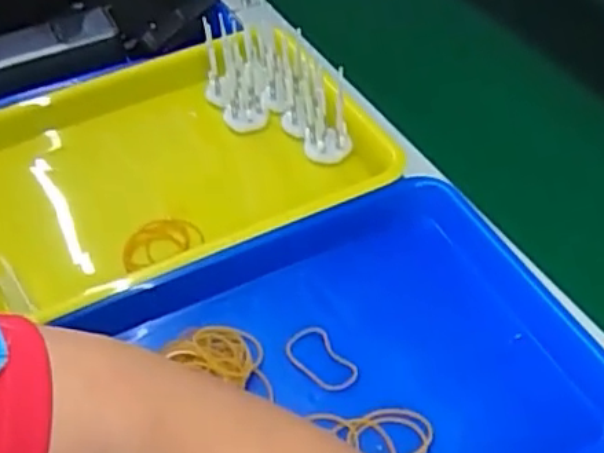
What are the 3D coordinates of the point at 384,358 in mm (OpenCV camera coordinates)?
(57, 92, 558)

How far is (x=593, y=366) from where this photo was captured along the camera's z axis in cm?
49.3

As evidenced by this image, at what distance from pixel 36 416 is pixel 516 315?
35.1 cm

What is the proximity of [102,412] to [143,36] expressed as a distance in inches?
21.61

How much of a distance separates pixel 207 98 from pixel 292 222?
19.2 cm

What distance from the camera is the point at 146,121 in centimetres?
71.5

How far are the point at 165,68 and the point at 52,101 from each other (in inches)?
4.18

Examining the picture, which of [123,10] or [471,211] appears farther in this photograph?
[123,10]

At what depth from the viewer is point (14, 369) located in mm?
274

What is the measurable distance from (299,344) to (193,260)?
9.6 centimetres

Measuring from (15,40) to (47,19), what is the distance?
0.169 ft

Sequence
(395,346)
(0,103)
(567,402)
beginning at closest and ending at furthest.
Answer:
(567,402) < (395,346) < (0,103)

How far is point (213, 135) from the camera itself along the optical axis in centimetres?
69.9

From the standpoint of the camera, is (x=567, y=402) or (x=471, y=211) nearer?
(x=567, y=402)

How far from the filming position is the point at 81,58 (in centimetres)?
73.1

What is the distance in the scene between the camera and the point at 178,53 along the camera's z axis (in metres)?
0.73

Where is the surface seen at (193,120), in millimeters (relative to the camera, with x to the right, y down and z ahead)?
(-97, -94, 711)

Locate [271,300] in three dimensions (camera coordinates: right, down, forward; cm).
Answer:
(-2.2, 5.3, 57.3)

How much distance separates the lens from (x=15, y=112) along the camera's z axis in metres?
0.69

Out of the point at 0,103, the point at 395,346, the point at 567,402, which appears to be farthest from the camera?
the point at 0,103

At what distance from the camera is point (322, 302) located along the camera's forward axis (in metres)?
0.57

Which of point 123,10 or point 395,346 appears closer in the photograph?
point 395,346

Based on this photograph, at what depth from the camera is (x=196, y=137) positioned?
0.70 metres
